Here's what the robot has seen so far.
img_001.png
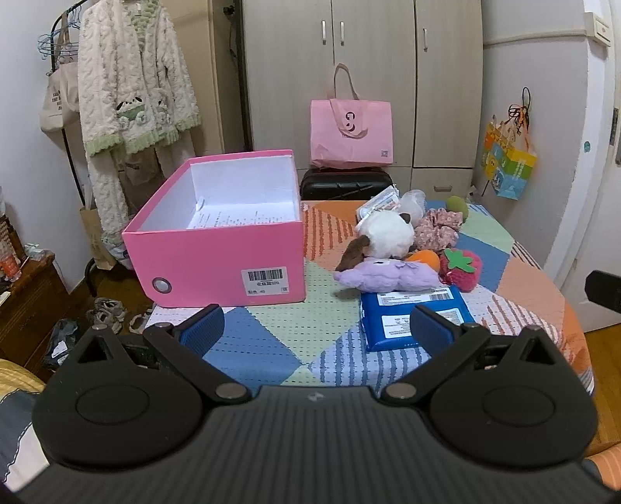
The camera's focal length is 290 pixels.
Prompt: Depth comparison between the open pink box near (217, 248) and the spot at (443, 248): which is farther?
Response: the spot at (443, 248)

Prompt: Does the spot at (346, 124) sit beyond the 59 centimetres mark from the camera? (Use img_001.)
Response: yes

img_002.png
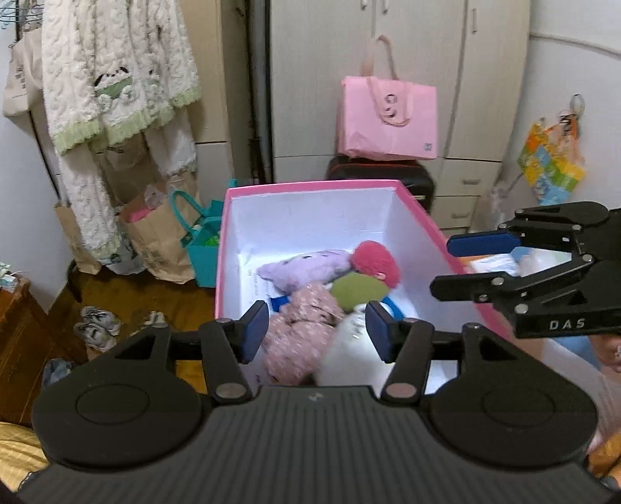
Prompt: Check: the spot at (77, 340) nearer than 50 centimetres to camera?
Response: no

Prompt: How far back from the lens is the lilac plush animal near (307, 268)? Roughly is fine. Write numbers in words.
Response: thirty centimetres

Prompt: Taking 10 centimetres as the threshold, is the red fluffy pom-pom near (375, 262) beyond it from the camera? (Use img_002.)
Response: yes

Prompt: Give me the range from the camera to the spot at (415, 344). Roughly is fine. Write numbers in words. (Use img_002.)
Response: eight centimetres

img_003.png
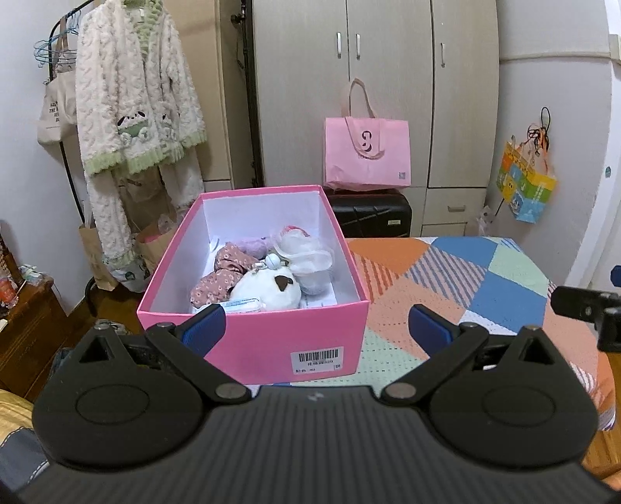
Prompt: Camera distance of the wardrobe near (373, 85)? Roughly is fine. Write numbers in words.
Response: ninety-nine centimetres

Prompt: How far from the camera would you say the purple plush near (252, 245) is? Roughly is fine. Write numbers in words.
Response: forty-two centimetres

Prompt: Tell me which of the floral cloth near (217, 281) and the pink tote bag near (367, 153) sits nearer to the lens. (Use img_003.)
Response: the floral cloth

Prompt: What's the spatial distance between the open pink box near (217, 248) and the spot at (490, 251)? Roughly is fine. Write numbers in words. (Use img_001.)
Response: forty-one centimetres

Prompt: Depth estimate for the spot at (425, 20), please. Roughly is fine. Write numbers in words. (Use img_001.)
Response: eighty-nine centimetres

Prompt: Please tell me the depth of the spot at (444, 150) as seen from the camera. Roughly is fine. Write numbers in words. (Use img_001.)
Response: one hundred twenty-one centimetres

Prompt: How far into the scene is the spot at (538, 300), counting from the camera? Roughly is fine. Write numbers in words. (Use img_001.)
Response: thirty-one centimetres

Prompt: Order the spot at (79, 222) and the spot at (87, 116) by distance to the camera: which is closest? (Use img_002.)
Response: the spot at (87, 116)

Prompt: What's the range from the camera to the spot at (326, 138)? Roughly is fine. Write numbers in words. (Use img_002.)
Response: ninety-nine centimetres

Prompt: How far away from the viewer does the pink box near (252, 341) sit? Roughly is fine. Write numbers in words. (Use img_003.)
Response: twenty-four centimetres

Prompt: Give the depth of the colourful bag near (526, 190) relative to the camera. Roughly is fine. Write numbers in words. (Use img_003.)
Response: seventy-nine centimetres

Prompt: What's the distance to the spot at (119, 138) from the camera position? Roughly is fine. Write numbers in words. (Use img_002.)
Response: fifty-eight centimetres

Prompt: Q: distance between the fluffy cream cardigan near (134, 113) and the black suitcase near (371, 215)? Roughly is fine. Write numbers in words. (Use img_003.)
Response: eighty-seven centimetres

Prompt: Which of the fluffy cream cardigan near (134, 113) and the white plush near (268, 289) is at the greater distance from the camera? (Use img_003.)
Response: the fluffy cream cardigan

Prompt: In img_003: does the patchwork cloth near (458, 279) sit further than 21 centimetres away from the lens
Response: yes

